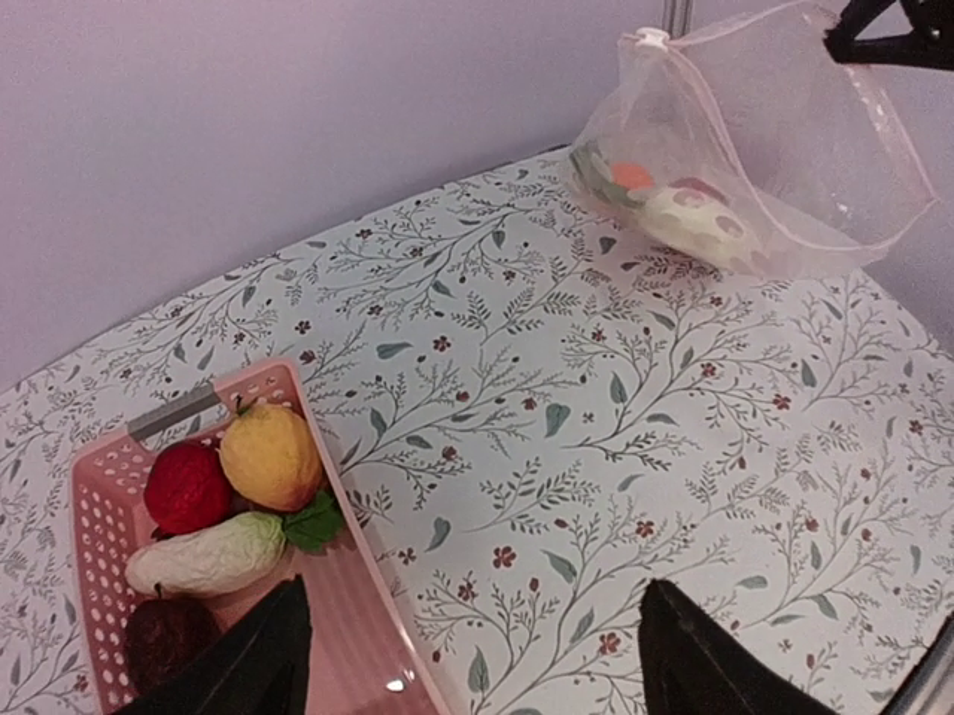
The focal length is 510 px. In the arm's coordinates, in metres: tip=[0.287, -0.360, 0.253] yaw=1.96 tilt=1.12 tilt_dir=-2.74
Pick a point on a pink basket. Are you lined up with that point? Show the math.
Pink basket: pixel (368, 669)
Going straight down, the gripper lands at: (486, 667)
Offset right in the picture ≈ -0.078 m
Offset up in the picture ≈ -0.004 m
Picture right, in the arm's axes = (cos(yaw), sin(yaw)) = (cos(1.96), sin(1.96)) = (-0.379, 0.925)
Picture up, in the arm's axes = (-sin(yaw), cos(yaw)) = (-0.925, -0.379)
Move = offset right × picture right + offset up × picture up = -0.078 × (-0.379, 0.925) + (-0.004) × (-0.925, -0.379) = (0.033, -0.071) m
Target = tip + move = (0.287, -0.360) + (0.033, -0.071) = (0.320, -0.431) m
Distance to move = √(0.033² + (-0.071)²) = 0.078 m
Lined up (within 0.02 m)? 0.078 ≥ 0.02, so no
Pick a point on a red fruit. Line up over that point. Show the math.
Red fruit: pixel (187, 495)
Going straight down, the gripper lands at: (486, 667)
Offset right in the picture ≈ -0.208 m
Offset up in the picture ≈ 0.096 m
Picture right, in the arm's axes = (cos(yaw), sin(yaw)) = (cos(1.96), sin(1.96)) = (-0.379, 0.925)
Picture up, in the arm's axes = (-sin(yaw), cos(yaw)) = (-0.925, -0.379)
Move = offset right × picture right + offset up × picture up = -0.208 × (-0.379, 0.925) + 0.096 × (-0.925, -0.379) = (-0.010, -0.229) m
Target = tip + move = (0.287, -0.360) + (-0.010, -0.229) = (0.277, -0.589) m
Distance to move = √((-0.010)² + (-0.229)²) = 0.229 m
Lined up already (within 0.02 m)? 0.229 ≥ 0.02, so no
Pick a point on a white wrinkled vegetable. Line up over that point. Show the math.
White wrinkled vegetable: pixel (216, 559)
Going straight down, the gripper lands at: (486, 667)
Offset right in the picture ≈ -0.179 m
Offset up in the picture ≈ 0.055 m
Picture right, in the arm's axes = (cos(yaw), sin(yaw)) = (cos(1.96), sin(1.96)) = (-0.379, 0.925)
Picture up, in the arm's axes = (-sin(yaw), cos(yaw)) = (-0.925, -0.379)
Move = offset right × picture right + offset up × picture up = -0.179 × (-0.379, 0.925) + 0.055 × (-0.925, -0.379) = (0.017, -0.186) m
Target = tip + move = (0.287, -0.360) + (0.017, -0.186) = (0.304, -0.546) m
Distance to move = √(0.017² + (-0.186)²) = 0.187 m
Lined up already (within 0.02 m)? 0.187 ≥ 0.02, so no
